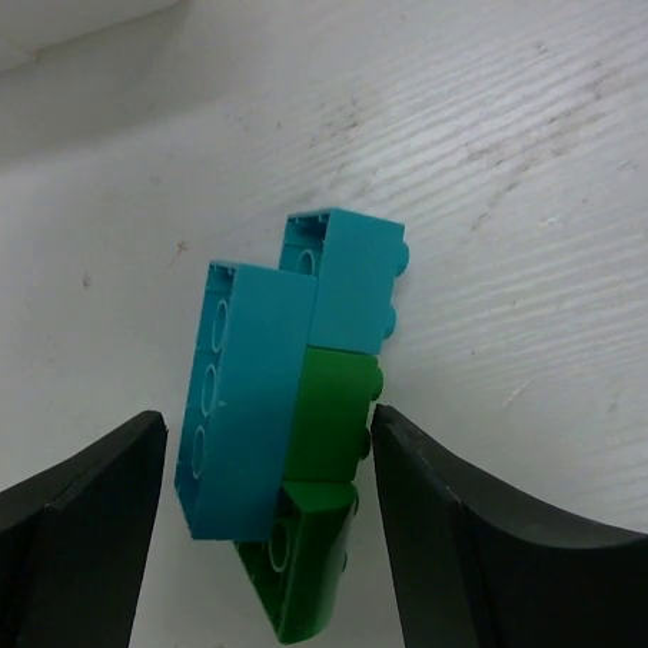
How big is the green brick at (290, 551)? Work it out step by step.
Real size: about 3.4 cm
Endpoints: (275, 632), (304, 482)
Size in the image = sqrt((304 - 275)^2 + (632 - 482)^2) = 153 px
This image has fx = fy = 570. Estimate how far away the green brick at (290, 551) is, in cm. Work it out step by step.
Depth = focal length * real size / size in the image = 570 * 3.4 / 153 = 12.7 cm
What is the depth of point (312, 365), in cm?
13.0
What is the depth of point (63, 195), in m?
0.177
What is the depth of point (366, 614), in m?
0.170
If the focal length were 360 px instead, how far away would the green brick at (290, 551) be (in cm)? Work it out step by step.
Depth = focal length * real size / size in the image = 360 * 3.4 / 153 = 8.0 cm
